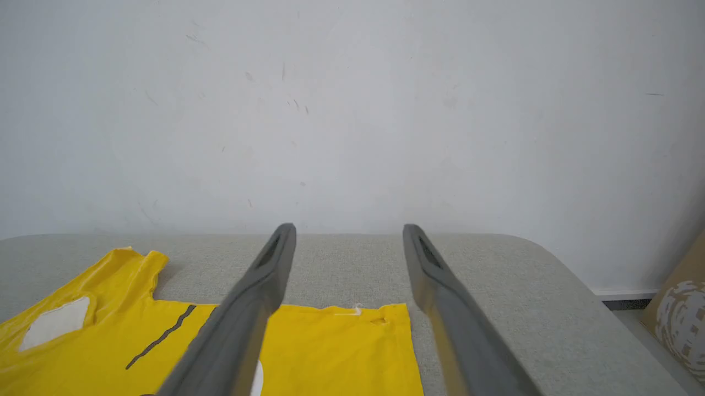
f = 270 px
Q1. I'm wondering how far the surface at (257, 202) is from the surface at (74, 260). Use a full sentence.
A1. As the crow flies, the surface at (74, 260) to the surface at (257, 202) is 31.8 centimetres.

Q2. Tell me the distance from the viewpoint to the surface at (257, 202). Use a full sentence.
A2. Relative to the camera, the surface at (257, 202) sits at a depth of 60.4 centimetres.

Q3. Measure the surface at (127, 380) to the surface at (529, 75), straight line. Use a full sentence.
A3. The distance of the surface at (127, 380) from the surface at (529, 75) is about 67.7 centimetres.

